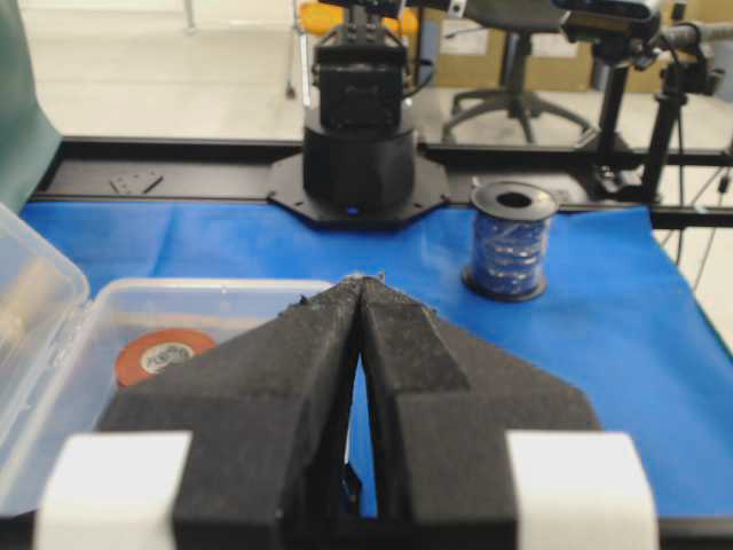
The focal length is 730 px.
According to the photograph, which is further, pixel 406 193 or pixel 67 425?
pixel 406 193

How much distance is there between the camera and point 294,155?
0.816m

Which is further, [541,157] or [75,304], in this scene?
[541,157]

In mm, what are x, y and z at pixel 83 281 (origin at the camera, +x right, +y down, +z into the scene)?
(-182, 7, 489)

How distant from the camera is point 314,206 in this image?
2.317 feet

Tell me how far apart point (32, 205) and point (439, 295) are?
401 millimetres

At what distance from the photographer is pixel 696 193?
36.01 inches

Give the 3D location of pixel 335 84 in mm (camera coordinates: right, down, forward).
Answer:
(-16, -166, 649)

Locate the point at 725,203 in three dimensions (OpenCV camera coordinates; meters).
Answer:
(0.448, -0.081, 0.872)

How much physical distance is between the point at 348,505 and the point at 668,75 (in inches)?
24.59

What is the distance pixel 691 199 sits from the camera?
90.1cm

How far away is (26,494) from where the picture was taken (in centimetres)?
35.8

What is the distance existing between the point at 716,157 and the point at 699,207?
0.573 ft

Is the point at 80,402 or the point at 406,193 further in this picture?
the point at 406,193

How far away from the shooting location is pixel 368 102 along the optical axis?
661mm

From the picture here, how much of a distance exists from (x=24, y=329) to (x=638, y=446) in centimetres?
40.7

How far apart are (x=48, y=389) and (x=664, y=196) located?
70.1 cm

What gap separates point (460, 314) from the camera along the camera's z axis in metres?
0.582

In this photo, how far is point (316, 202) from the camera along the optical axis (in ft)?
2.345

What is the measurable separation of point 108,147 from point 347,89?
323 mm

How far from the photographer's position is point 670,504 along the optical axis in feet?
1.465
